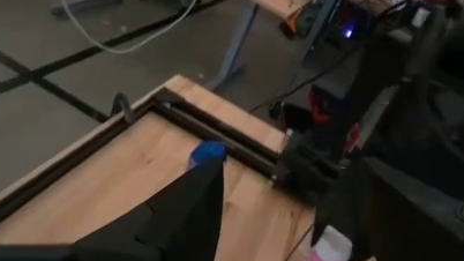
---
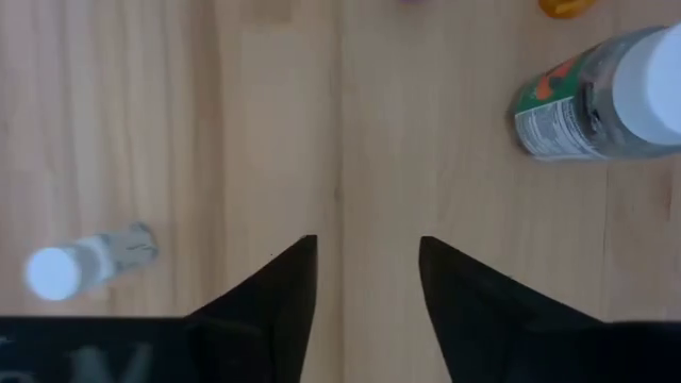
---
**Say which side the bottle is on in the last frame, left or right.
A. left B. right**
B.

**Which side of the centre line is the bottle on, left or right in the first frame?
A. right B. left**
A.

